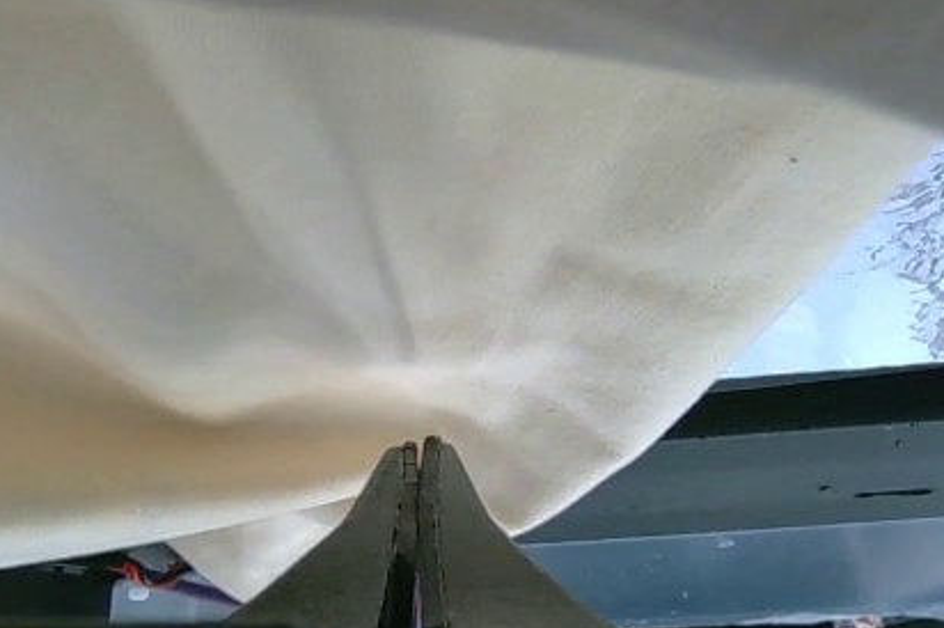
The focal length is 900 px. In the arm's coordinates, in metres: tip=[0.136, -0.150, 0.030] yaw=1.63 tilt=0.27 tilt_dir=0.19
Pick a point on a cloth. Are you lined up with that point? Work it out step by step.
Cloth: at (163, 159)
Spot straight below the gripper: (416, 412)
Error right in the image ~ -0.030 m
Error up in the image ~ 0.053 m
Image right, in the arm's axes = (cos(yaw), sin(yaw)) = (cos(1.63), sin(1.63)) = (-0.059, 0.998)
Image up, in the arm's axes = (-sin(yaw), cos(yaw)) = (-0.998, -0.059)
Move = error right * image right + error up * image up = -0.030 * (-0.059, 0.998) + 0.053 * (-0.998, -0.059) = (-0.051, -0.033) m
Target = tip + move = (0.136, -0.150) + (-0.051, -0.033) = (0.085, -0.183) m
Length of the move = sqrt((-0.051)**2 + (-0.033)**2) = 0.061 m
Lined up (within 0.02 m)? 0.061 >= 0.02, so no
